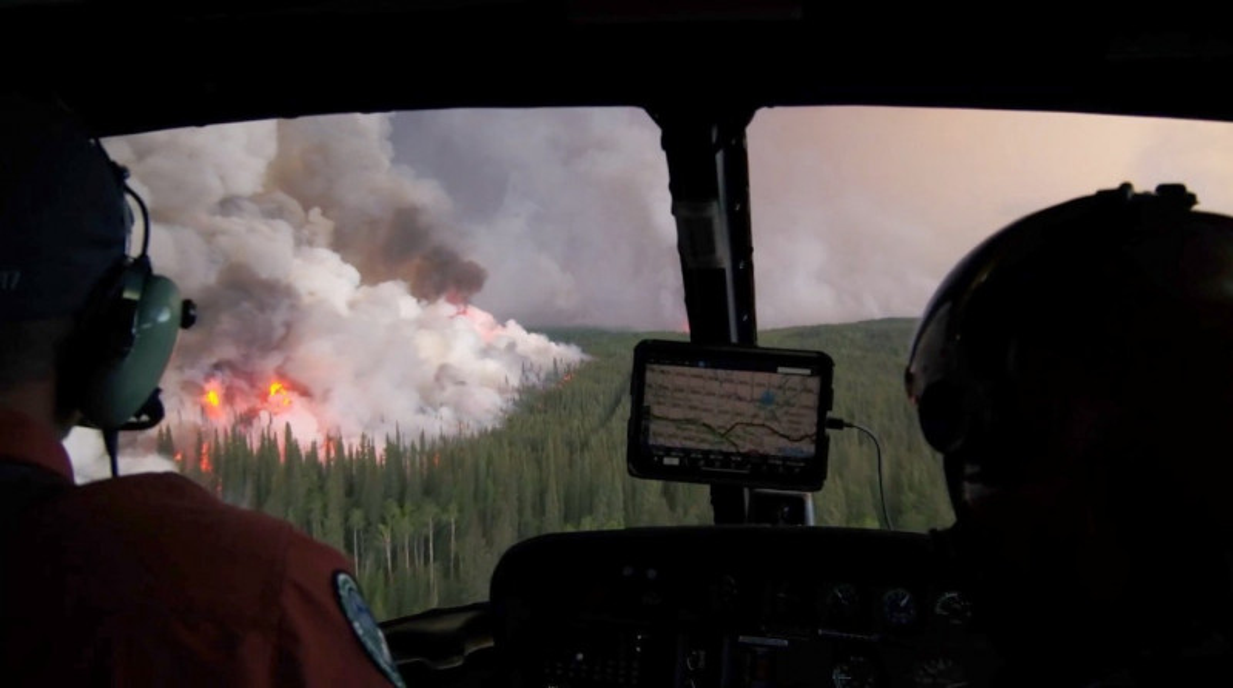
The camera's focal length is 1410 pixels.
Work out how long the green aviation headset is. [cm] Digits only.
=> 19.6
Check the length of the headset ear cup at (139, 354). [cm] Digits only.
=> 10.7
Check the length of the mounted tablet. [cm] Digits only.
=> 19.6
Find the distance between the mounted tablet and the camera. [cm] Digits only.
=> 142.2
